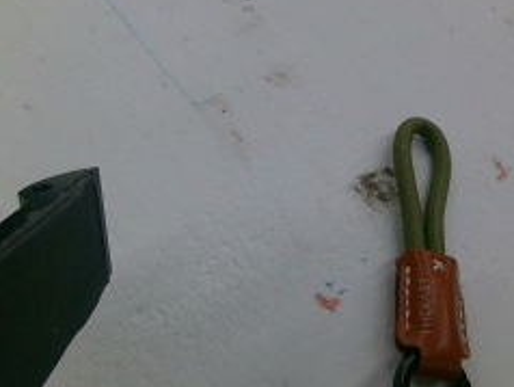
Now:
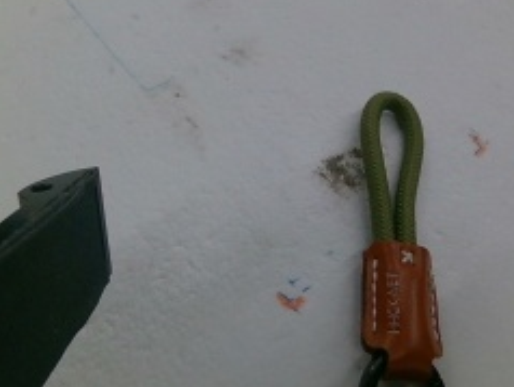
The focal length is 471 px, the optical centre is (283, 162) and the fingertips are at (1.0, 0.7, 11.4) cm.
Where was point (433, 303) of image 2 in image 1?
[460, 309]
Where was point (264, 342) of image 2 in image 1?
[303, 338]
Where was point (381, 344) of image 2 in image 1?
[414, 342]
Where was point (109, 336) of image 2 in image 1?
[159, 323]
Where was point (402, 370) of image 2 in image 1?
[433, 368]
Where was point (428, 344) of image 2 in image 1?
[457, 346]
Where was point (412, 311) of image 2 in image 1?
[443, 314]
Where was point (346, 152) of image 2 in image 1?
[379, 170]
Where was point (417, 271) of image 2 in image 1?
[447, 279]
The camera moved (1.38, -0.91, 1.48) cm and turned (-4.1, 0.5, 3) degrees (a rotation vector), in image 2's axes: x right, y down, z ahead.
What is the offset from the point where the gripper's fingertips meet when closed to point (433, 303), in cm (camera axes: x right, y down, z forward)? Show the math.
In image 1: (460, 309)
Lens distortion: small
Without the rotation = (460, 309) rotated by (4.1, -0.5, -3) degrees = (458, 263)
Parallax in y = 263 − 303 = -40 px
Pixels from centre = 263 − 162 = 101 px
Depth = (focal length × move down − pixels from centre × move ahead) / parallax = (471 × (-0.91) − 101 × 1.48) / (-40) = (-428.61 − 149.48) / (-40) = -578.09 / (-40) = 14.5 cm
Right of the camera = (x − centre x) × depth / focal length = (433 − 283) × 14.5 / 471 = 4.6 cm
Down from the camera = (y − centre y) × depth / focal length = (303 − 162) × 14.5 / 471 = 4.3 cm
From the fingertips = (right, down, depth) − fingertips = (4.6, 4.3, 14.5) − (1.0, 0.7, 11.4) = (3.6, 3.6, 3.1) cm
Is that point where the fingertips would close? no
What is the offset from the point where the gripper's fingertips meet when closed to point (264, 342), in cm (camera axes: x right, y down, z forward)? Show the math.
In image 1: (303, 338)
Lens distortion: small
Without the rotation = (303, 338) rotated by (4.1, -0.5, -3) degrees = (307, 299)
Parallax in x = 307 − 264 = 43 px
Pixels from centre = 307 − 283 = 24 px
Depth = (focal length × move right − pixels from centre × move ahead) / parallax = (471 × 1.38 − 24 × 1.48) / 43 = (649.98 − 35.52) / 43 = 614.46 / 43 = 14.3 cm
Right of the camera = (x − centre x) × depth / focal length = (264 − 283) × 14.3 / 471 = -0.6 cm
Down from the camera = (y − centre y) × depth / focal length = (342 − 162) × 14.3 / 471 = 5.5 cm
From the fingertips = (right, down, depth) − fingertips = (-0.6, 5.5, 14.3) − (1.0, 0.7, 11.4) = (-1.6, 4.8, 2.9) cm
Is that point where the fingertips would close? no
